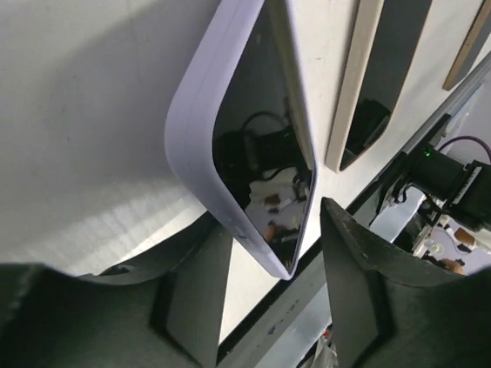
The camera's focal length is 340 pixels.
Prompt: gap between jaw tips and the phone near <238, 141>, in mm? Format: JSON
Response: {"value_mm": 59}

